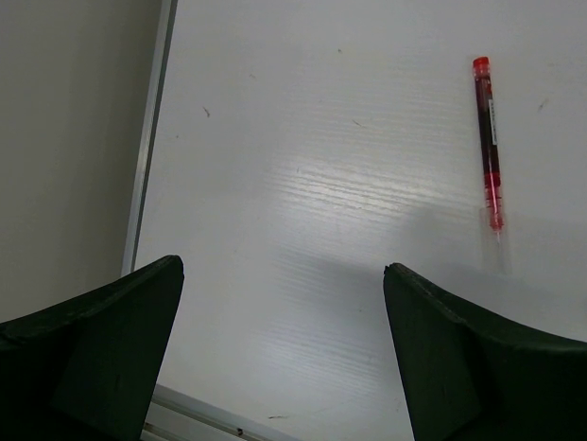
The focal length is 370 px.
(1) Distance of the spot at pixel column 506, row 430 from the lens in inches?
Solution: Estimated at 2.6 inches.
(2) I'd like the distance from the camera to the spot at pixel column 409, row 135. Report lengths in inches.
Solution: The spot at pixel column 409, row 135 sits about 10.2 inches away.
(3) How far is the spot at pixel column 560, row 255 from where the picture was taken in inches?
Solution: The spot at pixel column 560, row 255 sits about 9.1 inches away.
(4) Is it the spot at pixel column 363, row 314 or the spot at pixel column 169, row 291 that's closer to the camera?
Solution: The spot at pixel column 169, row 291, by the look of it.
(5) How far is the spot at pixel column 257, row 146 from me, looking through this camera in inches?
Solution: I'd estimate 11.7 inches.
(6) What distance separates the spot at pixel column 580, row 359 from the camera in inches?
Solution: I'd estimate 1.8 inches.
